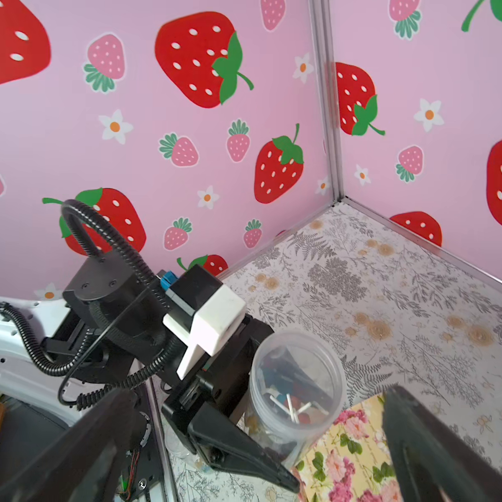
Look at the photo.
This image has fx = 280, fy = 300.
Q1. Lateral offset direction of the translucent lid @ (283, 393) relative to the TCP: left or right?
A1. For the translucent lid @ (283, 393), it's right.

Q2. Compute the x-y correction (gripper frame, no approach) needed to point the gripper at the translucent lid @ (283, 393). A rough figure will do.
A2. The gripper should go 17 millimeters right and 71 millimeters down.

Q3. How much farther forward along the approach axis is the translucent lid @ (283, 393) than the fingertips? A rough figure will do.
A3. Still 60 millimeters.

